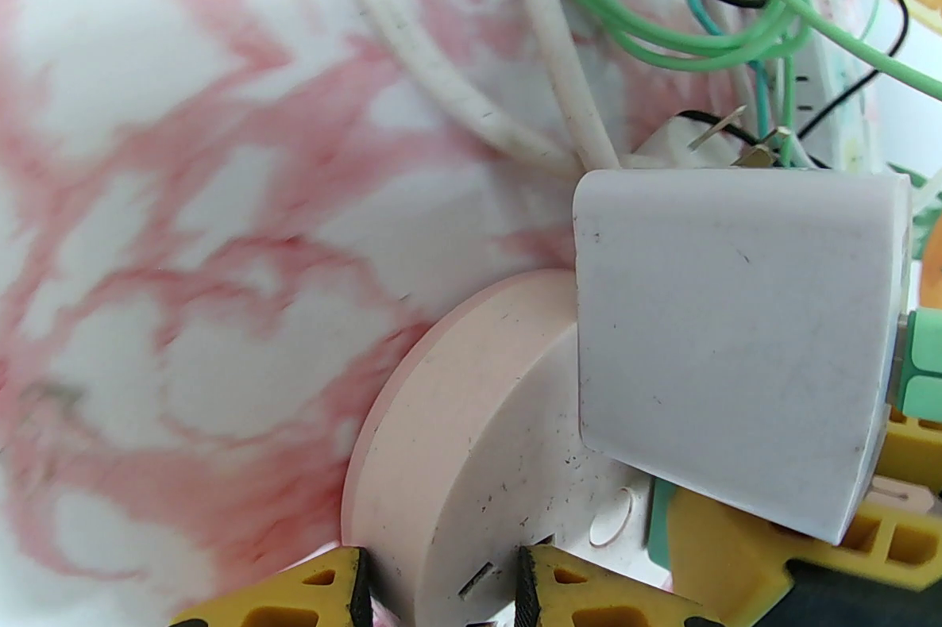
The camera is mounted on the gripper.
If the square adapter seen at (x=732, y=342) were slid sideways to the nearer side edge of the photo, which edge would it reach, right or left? Right.
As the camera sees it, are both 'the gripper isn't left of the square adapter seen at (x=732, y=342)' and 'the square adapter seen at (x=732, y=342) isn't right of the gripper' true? No.
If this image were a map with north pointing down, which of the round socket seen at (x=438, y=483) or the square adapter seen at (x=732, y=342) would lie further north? The round socket.
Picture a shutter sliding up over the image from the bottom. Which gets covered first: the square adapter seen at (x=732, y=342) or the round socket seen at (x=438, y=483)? The round socket.
